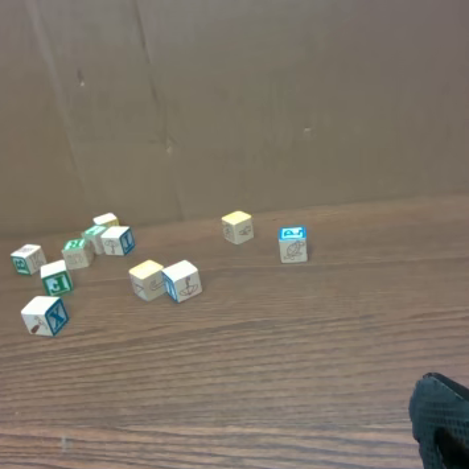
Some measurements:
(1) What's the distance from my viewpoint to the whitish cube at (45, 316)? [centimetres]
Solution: Approx. 43.2 cm.
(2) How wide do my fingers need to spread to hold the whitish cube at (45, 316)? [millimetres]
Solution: Approx. 43 mm.
